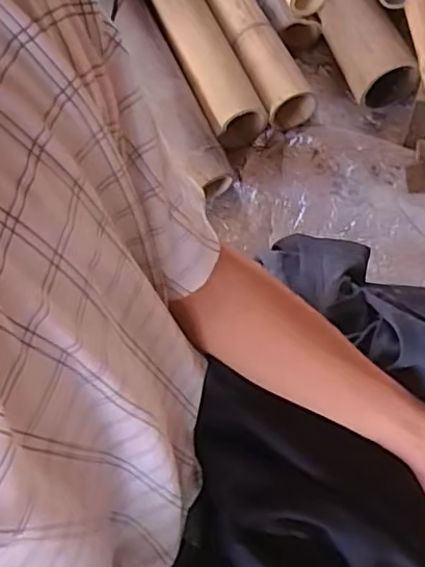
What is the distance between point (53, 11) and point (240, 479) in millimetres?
416

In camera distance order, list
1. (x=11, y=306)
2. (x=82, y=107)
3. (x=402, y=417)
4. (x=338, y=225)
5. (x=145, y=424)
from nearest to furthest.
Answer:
(x=11, y=306) < (x=82, y=107) < (x=145, y=424) < (x=402, y=417) < (x=338, y=225)

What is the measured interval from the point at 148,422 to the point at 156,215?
121 millimetres

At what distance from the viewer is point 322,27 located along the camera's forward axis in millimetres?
896

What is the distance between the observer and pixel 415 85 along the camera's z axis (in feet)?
2.871

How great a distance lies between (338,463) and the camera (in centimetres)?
55.1

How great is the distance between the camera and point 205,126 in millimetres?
827

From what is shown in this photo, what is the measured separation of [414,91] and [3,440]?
82.7 centimetres

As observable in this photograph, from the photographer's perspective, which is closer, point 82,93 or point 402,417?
point 82,93

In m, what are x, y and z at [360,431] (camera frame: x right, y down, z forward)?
(0.135, 0.129, 0.569)

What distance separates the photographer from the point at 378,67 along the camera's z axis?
2.749ft

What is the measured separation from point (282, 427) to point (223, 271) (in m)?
0.165

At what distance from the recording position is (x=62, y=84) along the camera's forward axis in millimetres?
258

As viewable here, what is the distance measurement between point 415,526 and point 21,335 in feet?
1.452

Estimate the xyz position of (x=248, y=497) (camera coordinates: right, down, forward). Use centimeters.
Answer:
(3.2, 17.4, 54.3)

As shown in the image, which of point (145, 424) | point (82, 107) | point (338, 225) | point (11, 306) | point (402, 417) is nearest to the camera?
point (11, 306)

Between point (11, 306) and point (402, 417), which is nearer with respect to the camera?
point (11, 306)

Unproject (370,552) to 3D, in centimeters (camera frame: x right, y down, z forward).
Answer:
(13.1, 21.6, 53.3)

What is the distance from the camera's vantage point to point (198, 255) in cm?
42.3

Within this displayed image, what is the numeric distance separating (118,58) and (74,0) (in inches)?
1.52

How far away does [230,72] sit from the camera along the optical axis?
862 mm

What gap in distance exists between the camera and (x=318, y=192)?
859 millimetres

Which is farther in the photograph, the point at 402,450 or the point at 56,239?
the point at 402,450
